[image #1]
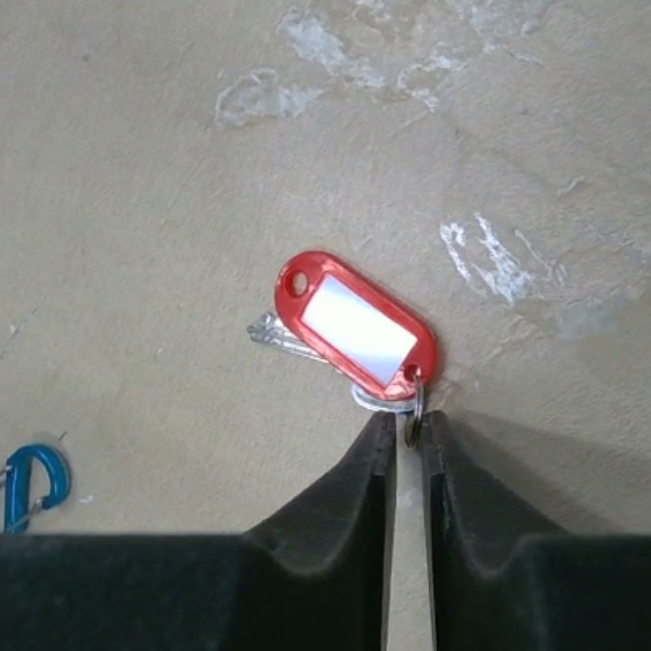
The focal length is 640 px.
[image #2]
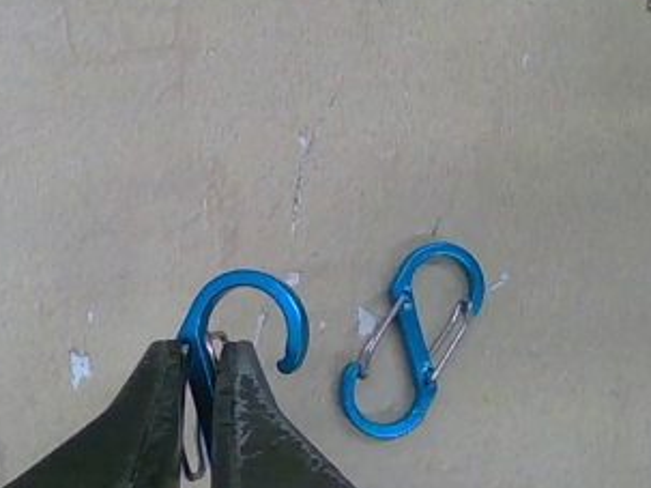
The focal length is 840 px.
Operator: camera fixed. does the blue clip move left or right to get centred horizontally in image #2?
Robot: Left.
